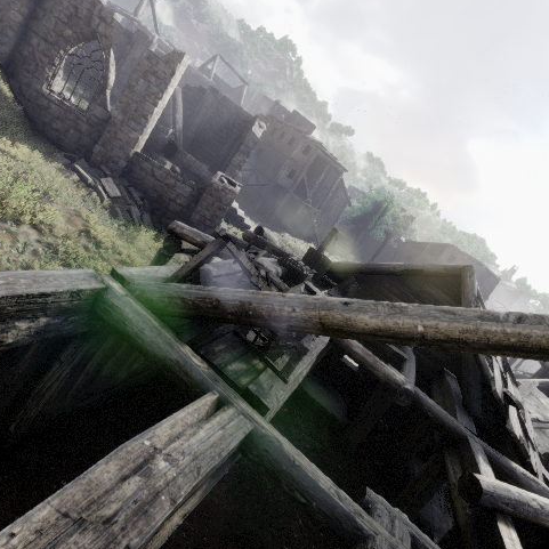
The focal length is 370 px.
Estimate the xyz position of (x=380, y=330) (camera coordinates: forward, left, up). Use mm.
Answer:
(3658, -1080, -560)

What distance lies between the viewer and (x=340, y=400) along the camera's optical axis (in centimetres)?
1282

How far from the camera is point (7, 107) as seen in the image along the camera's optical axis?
43.9ft

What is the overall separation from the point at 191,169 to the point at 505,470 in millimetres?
19861

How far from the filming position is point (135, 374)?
8.04 metres

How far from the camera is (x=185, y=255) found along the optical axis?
16.4m

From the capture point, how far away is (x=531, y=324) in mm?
3205

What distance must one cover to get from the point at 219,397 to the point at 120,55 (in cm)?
3049

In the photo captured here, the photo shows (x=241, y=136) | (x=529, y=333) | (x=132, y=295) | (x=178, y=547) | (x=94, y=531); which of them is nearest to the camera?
(x=94, y=531)

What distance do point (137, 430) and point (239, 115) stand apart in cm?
3130

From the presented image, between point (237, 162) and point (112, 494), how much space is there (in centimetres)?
2209

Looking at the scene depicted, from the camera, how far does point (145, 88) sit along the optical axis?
14959 millimetres

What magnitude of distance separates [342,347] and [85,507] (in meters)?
6.82

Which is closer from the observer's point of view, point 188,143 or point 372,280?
point 372,280

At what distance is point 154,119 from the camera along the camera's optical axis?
52.6 feet

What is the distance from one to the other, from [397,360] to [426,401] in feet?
6.62

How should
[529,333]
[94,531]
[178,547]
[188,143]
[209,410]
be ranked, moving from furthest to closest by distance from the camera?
[188,143]
[178,547]
[209,410]
[529,333]
[94,531]

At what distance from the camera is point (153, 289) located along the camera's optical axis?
15.5 ft

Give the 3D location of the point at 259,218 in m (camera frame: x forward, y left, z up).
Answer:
(37.04, 1.42, 5.73)

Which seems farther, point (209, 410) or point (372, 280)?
point (372, 280)

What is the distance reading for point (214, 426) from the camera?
3749 mm

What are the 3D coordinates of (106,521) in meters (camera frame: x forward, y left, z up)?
(2.45, 1.06, -1.56)

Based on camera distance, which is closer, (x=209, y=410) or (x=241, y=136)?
(x=209, y=410)
